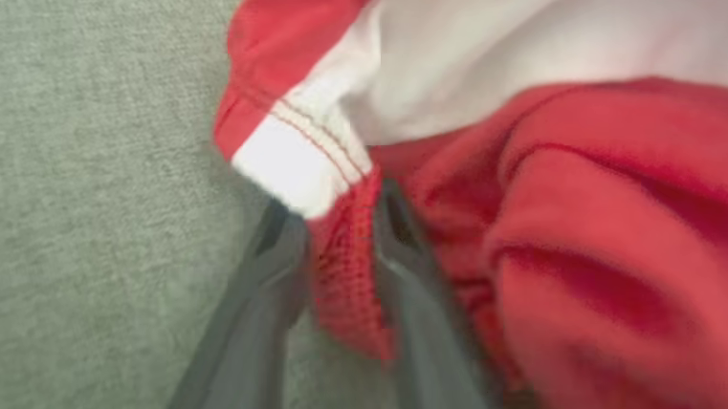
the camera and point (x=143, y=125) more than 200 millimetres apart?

no

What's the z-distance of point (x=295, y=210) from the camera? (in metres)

0.090

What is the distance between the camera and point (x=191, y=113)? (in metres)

0.103

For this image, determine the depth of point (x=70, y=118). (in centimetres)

9.0

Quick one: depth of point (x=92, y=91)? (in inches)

3.7

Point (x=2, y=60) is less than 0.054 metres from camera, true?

no

